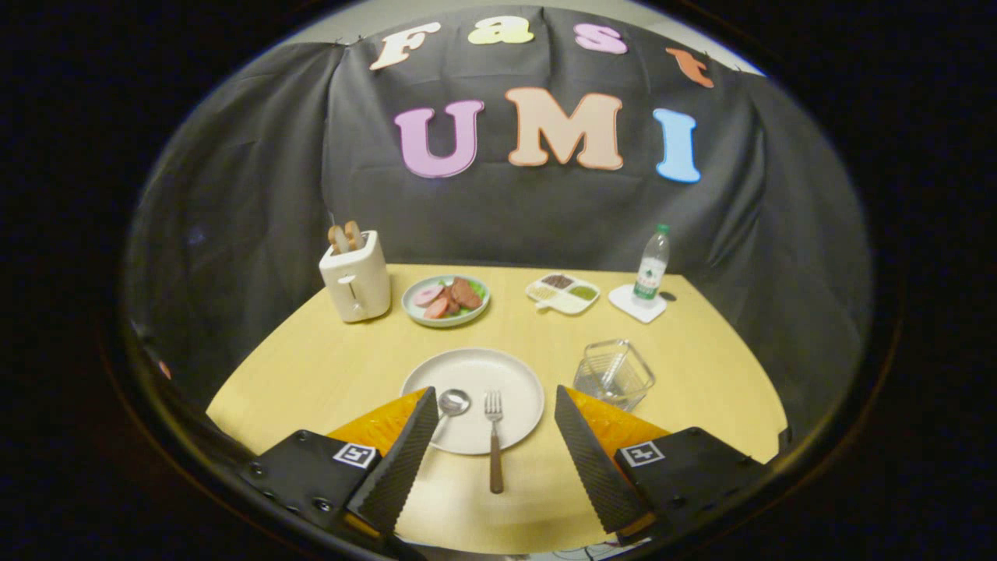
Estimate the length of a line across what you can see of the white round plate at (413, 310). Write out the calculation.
Physical size: about 21.0 cm
Opposite edges: (401, 301), (488, 301)
Apparent size = 488 - 401 = 87 px
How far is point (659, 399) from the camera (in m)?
0.312
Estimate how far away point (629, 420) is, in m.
0.095
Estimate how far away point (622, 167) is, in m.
0.637
